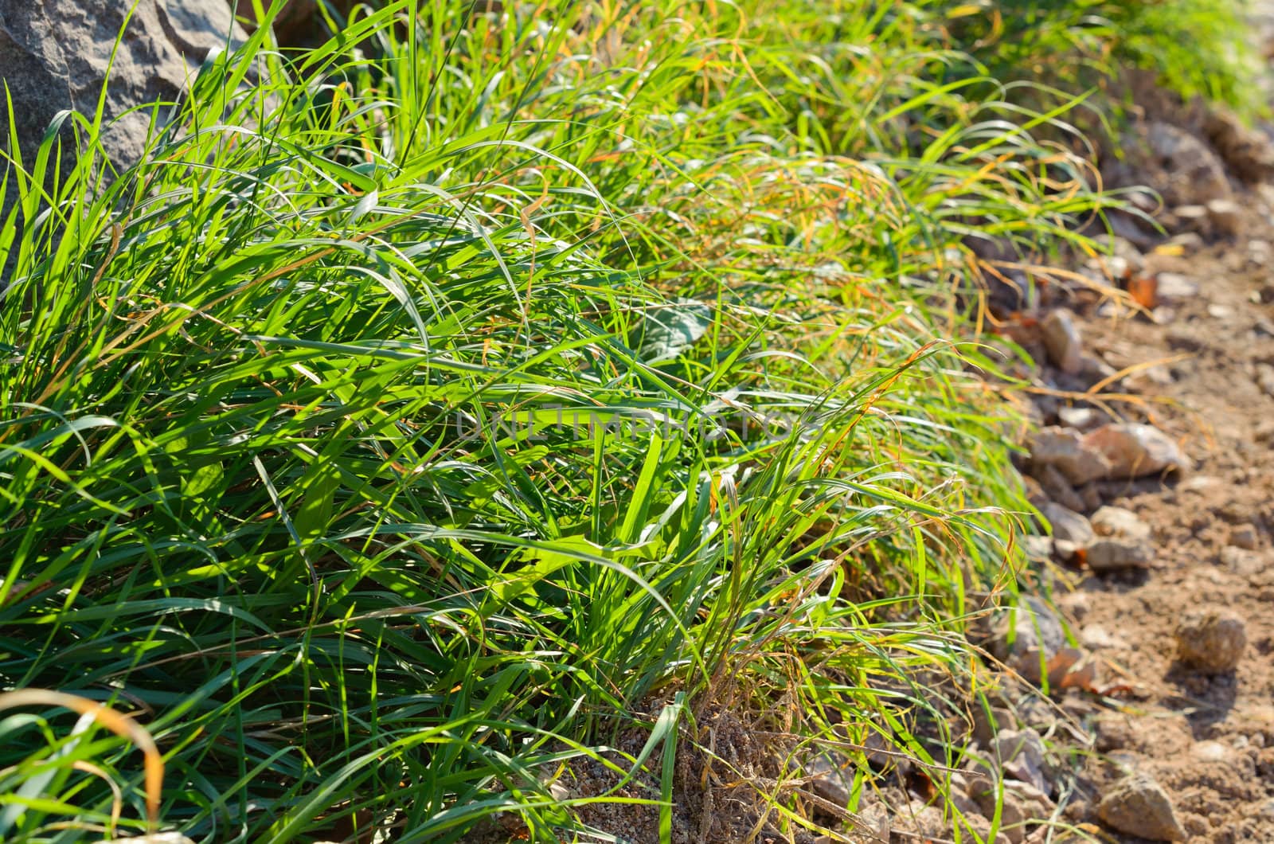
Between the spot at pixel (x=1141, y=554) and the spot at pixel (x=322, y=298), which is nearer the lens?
From the camera's viewpoint, the closer of the spot at pixel (x=322, y=298) and the spot at pixel (x=1141, y=554) is the spot at pixel (x=322, y=298).
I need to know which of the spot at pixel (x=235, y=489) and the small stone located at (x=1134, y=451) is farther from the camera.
Between the spot at pixel (x=235, y=489) and the small stone located at (x=1134, y=451), the more distant from the lens is the small stone located at (x=1134, y=451).
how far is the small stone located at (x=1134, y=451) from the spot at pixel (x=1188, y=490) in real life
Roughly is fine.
A straight line from the spot at pixel (x=1188, y=490) to the small stone located at (x=1134, y=451) would be 0.04m long.
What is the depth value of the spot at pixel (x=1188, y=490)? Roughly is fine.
In this image, the depth of the spot at pixel (x=1188, y=490) is roughly 1.11m.
